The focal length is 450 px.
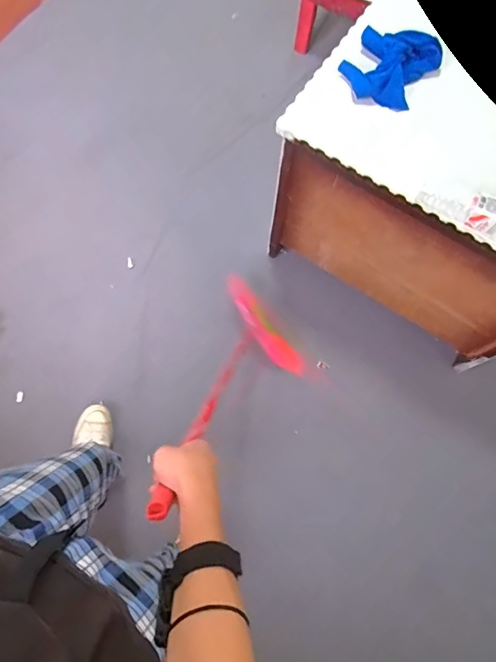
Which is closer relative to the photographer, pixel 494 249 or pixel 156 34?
pixel 494 249

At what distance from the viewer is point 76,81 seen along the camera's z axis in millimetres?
1762

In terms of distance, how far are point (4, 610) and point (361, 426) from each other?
133.7 cm

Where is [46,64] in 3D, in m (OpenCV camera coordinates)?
(-0.804, -1.063, 1.794)

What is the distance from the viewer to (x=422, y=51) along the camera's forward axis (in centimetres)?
101.9

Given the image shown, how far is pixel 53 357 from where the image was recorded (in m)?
1.515

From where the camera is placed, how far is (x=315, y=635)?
4.385ft

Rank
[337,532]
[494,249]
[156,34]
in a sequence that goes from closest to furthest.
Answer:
1. [494,249]
2. [337,532]
3. [156,34]

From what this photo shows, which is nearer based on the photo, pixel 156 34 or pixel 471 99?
pixel 471 99

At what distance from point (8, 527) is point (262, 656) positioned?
1.128 meters

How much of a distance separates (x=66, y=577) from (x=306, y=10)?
2.072 m

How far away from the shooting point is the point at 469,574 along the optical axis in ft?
4.459

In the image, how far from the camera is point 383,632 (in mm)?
1322

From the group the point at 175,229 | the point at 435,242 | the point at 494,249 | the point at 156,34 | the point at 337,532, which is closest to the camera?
the point at 494,249

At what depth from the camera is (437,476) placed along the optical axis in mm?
1487

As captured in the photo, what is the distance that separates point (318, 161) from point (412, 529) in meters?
1.154

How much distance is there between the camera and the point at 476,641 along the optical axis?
131.5 cm

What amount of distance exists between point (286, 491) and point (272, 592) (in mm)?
305

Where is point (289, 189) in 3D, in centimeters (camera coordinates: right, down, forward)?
(11.3, -38.7, 122.7)

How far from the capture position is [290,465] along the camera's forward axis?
1.531 metres

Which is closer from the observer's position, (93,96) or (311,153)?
(311,153)

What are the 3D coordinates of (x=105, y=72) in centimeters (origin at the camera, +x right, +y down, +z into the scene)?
(-55.4, -100.3, 174.8)

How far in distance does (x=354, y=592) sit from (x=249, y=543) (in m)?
0.357
